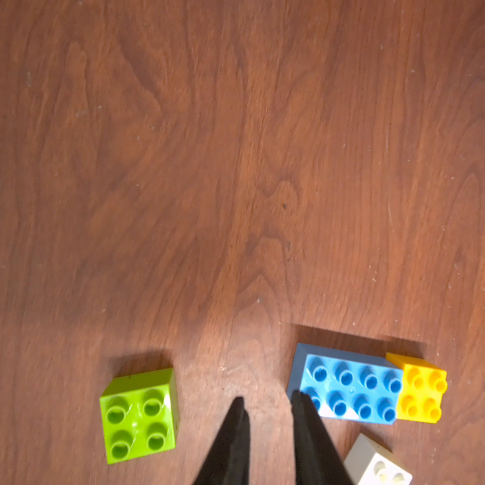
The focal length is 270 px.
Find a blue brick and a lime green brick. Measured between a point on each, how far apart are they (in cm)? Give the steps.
Blue brick: at (351, 382), depth ≈ 15.1 cm
Lime green brick: at (138, 401), depth ≈ 13.2 cm
Offset across the image ≈ 10.8 cm
Depth offset = 15.1 - 13.2 = 1.9 cm
Straight-line distance = √(offset across the image² + depth offset²) = √(10.8² + 1.9²) = 11.0 cm
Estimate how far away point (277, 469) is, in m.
0.17
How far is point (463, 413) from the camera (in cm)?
19.5
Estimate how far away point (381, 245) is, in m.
0.18
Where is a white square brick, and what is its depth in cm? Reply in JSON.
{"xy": [372, 467], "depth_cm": 16.2}
